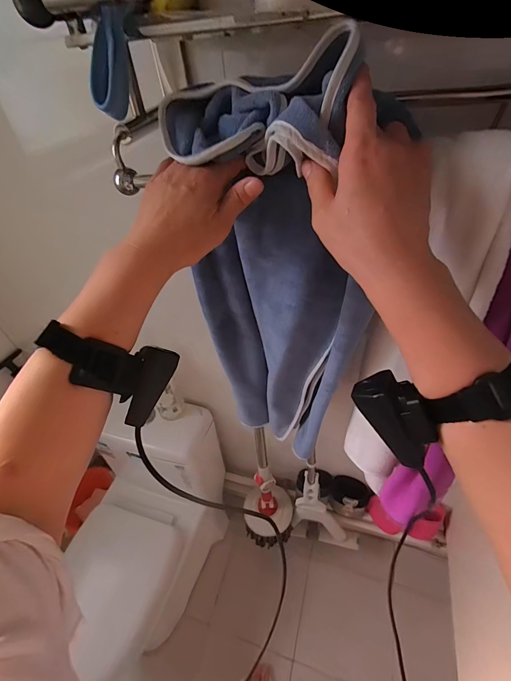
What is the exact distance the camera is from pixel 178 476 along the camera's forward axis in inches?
37.91

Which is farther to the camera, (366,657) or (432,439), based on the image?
(366,657)

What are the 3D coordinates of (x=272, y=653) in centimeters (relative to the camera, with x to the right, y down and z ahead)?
(6.0, 108.4, 115.0)

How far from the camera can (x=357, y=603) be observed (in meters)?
1.164

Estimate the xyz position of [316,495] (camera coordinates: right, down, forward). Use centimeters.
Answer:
(17.7, 44.8, 95.9)

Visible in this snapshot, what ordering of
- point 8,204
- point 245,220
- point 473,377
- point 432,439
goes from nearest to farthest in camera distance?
point 473,377 < point 432,439 < point 245,220 < point 8,204

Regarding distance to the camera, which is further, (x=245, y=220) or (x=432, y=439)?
(x=245, y=220)

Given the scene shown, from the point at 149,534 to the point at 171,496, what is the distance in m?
0.130

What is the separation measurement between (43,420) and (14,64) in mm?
1535

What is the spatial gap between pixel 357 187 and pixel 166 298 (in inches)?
29.42

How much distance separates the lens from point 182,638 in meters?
1.150

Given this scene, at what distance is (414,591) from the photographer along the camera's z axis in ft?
3.420

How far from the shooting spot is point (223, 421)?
1066 millimetres

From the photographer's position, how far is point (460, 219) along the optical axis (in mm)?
263

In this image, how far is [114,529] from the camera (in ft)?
3.480

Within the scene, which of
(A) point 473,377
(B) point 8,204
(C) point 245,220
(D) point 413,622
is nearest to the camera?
(A) point 473,377

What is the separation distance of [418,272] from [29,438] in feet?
0.919

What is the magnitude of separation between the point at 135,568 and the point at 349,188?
1.219 m

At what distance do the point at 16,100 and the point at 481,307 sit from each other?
164.0cm

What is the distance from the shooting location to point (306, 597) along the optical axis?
4.011 ft

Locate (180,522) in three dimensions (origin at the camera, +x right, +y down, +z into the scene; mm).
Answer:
(-240, 587, 1069)

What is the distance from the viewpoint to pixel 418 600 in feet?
3.364

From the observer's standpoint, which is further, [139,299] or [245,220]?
[245,220]
